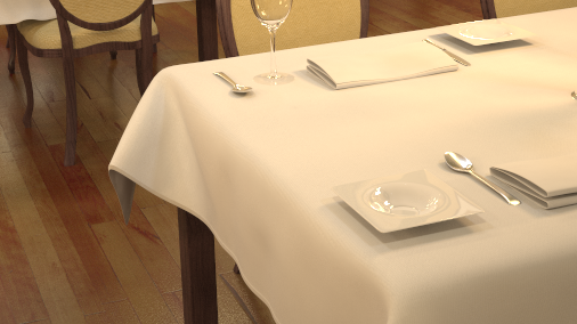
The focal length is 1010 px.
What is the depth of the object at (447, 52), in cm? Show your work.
Edge pixels: (425, 39), (469, 65)
Real span ≈ 10.9 cm
Span in the image = √((469 − 425)² + (65 − 39)²) = 51 px
Distance = focal length × real span ÷ span in the image = 1010 × 10.9 ÷ 51 = 215.9 cm
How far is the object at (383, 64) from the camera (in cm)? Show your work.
Edge pixels: (313, 72), (451, 56)
Real span ≈ 28.5 cm
Span in the image = √((451 − 313)² + (72 − 56)²) = 139 px
Distance = focal length × real span ÷ span in the image = 1010 × 28.5 ÷ 139 = 207.1 cm
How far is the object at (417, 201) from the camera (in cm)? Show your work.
Edge pixels: (334, 188), (483, 212)
Real span ≈ 21.5 cm
Span in the image = √((483 − 334)² + (212 − 188)²) = 151 px
Distance = focal length × real span ÷ span in the image = 1010 × 21.5 ÷ 151 = 143.8 cm
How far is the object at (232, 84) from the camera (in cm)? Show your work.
Edge pixels: (213, 72), (250, 92)
Real span ≈ 8.4 cm
Span in the image = √((250 − 213)² + (92 − 72)²) = 42 px
Distance = focal length × real span ÷ span in the image = 1010 × 8.4 ÷ 42 = 202.0 cm
